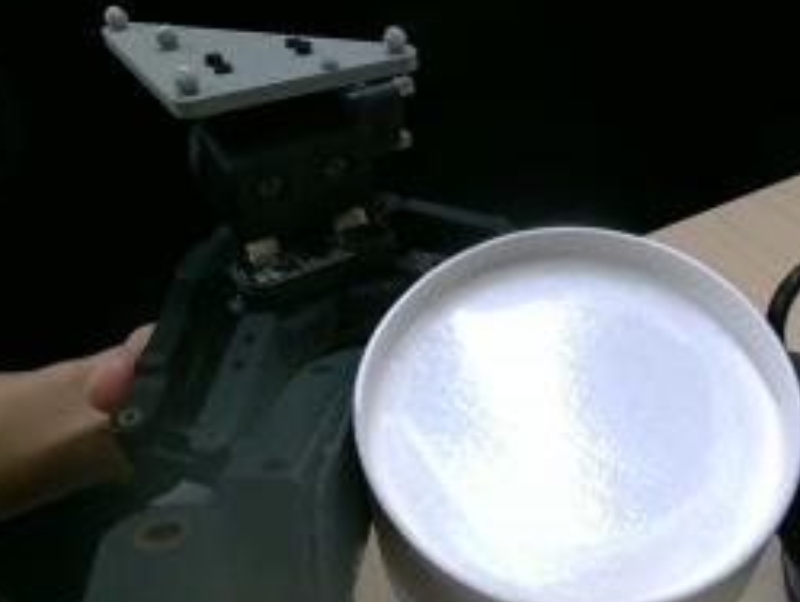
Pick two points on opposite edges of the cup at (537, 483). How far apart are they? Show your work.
Physical size: about 4.7 cm
Opposite edges: (372, 483), (795, 483)
Apparent size = 795 - 372 = 423 px
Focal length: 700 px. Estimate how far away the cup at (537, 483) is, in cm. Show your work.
Distance = focal length * physical size / apparent size = 700 * 4.7 / 423 = 7.8 cm
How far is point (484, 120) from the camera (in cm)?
70.7
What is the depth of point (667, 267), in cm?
9.3
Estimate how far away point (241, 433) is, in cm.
16.0
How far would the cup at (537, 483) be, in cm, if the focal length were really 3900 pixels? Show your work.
Distance = focal length * physical size / apparent size = 3900 * 4.7 / 423 = 43.3 cm
